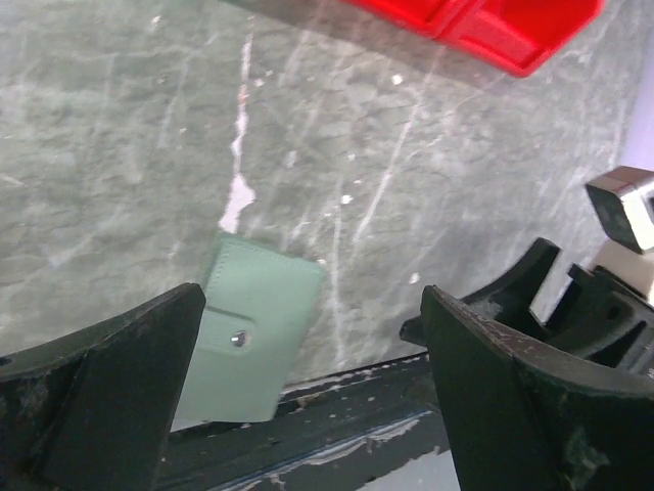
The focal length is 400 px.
[request] Pixel (82, 224) is how far from the camera? Report lengths in centimetres.
[reply] 18.7
[request] Nearer to camera: pixel (180, 315), or pixel (224, 118)?
[reply] pixel (180, 315)
[request] Pixel (300, 425) — depth? Report lengths in centimetres.
[reply] 29.7
[request] Let me check the distance from pixel (224, 118) to pixel (262, 382). Report lengths in centimetres.
[reply] 16.0
[request] Could you estimate how far pixel (262, 382) is from the camera? Report lengths in centimetres.
[reply] 25.3
[request] How much is the distance from pixel (300, 425) to pixel (180, 315)? Report lengths in centimetres.
[reply] 20.5
[request] How far away from the viewer does pixel (217, 256) sit? Report lengths in centimetres.
[reply] 22.8
